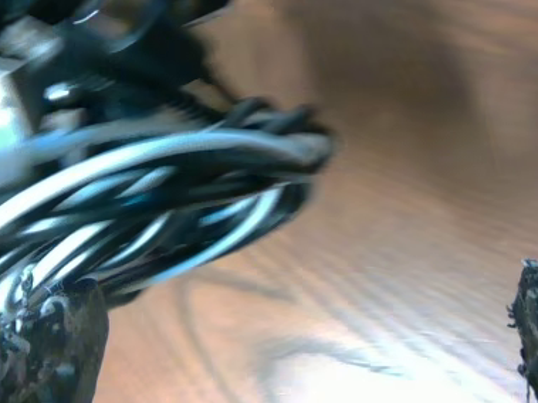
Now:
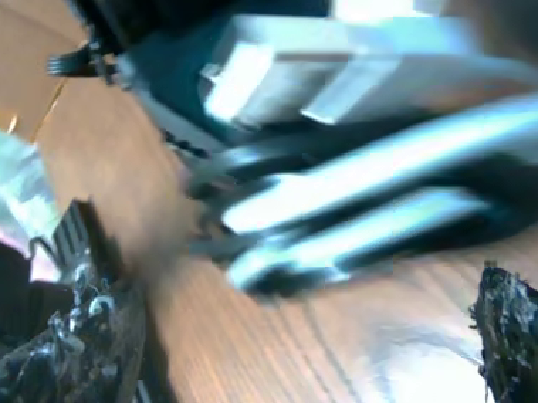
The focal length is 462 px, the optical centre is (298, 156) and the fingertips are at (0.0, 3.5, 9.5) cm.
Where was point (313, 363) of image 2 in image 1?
[205, 396]
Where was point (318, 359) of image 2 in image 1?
[210, 390]
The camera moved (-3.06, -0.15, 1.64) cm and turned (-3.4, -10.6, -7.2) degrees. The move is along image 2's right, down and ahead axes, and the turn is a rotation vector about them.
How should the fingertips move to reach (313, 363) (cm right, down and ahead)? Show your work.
Same point in image 1: (205, 396)
Lens distortion: small
Corrected for the turn = (205, 396) rotated by (3.4, 10.6, 7.2) degrees = (267, 349)
Shift in x = 267 − 313 = -46 px
Pixels from centre = 267 − 298 = -31 px
Depth = (focal length × move right − pixels from centre × move ahead) / shift = (462 × (-3.06) − (-31) × 1.64) / (-46) = (-1413.72 − (-50.84)) / (-46) = -1362.88 / (-46) = 29.6 cm
Right of the camera = (x − centre x) × depth / focal length = (313 − 298) × 29.6 / 462 = 1.0 cm
Down from the camera = (y − centre y) × depth / focal length = (363 − 156) × 29.6 / 462 = 13.3 cm
From the fingertips = (right, down, depth) − fingertips = (1.0, 13.3, 29.6) − (0.0, 3.5, 9.5) = (1.0, 9.8, 20.1) cm
Would closing now pinch that exact spot? no
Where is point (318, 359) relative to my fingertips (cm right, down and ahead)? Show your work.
Same point in image 1: (210, 390)
Lens distortion: small
Corrected for the turn = (210, 390) rotated by (3.4, 10.6, 7.2) degrees = (272, 345)
Shift in x = 272 − 318 = -46 px
Pixels from centre = 272 − 298 = -26 px
Depth = (focal length × move right − pixels from centre × move ahead) / shift = (462 × (-3.06) − (-26) × 1.64) / (-46) = (-1413.72 − (-42.64)) / (-46) = -1371.08 / (-46) = 29.8 cm
Right of the camera = (x − centre x) × depth / focal length = (318 − 298) × 29.8 / 462 = 1.3 cm
Down from the camera = (y − centre y) × depth / focal length = (359 − 156) × 29.8 / 462 = 13.1 cm
From the fingertips = (right, down, depth) − fingertips = (1.3, 13.1, 29.8) − (0.0, 3.5, 9.5) = (1.3, 9.6, 20.3) cm
Would closing now pinch that exact spot? no
